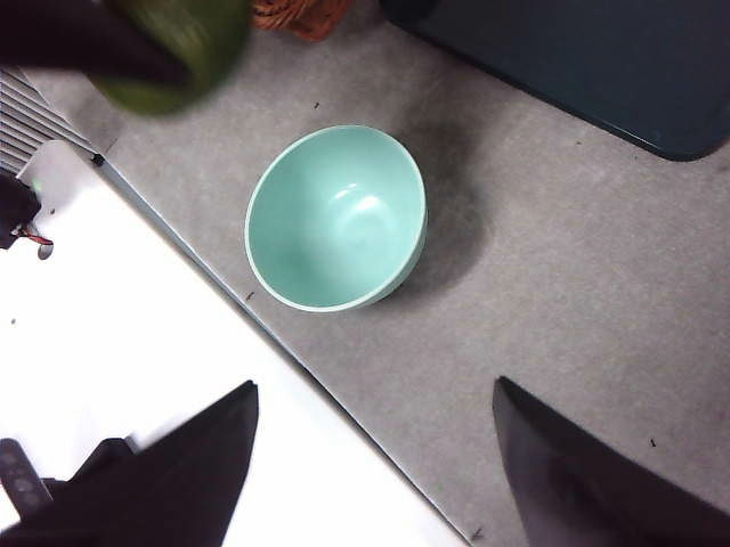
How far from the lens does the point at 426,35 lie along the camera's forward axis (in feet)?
1.248

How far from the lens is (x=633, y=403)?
10.93 inches

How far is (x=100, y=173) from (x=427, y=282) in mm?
330

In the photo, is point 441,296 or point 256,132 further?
point 256,132

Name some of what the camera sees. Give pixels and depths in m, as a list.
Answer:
- bowl (337, 220): 0.364 m
- avocado (183, 51): 0.141 m

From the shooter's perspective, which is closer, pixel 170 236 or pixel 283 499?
pixel 283 499

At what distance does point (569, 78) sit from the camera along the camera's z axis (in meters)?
0.332

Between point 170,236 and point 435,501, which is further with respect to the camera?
point 170,236

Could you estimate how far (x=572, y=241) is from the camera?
310mm

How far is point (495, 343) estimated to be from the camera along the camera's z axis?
1.020ft

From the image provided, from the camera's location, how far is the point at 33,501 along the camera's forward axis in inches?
10.35

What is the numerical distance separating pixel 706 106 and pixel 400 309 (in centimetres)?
21.6

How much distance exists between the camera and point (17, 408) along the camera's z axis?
0.433 m

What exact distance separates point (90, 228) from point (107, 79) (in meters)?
0.366

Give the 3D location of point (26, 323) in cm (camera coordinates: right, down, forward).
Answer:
(-30.5, 4.5, 45.4)

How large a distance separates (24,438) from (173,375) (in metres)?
0.154

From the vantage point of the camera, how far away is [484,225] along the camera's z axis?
33.3 cm

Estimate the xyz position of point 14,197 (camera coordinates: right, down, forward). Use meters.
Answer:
(-0.325, -0.067, 0.466)
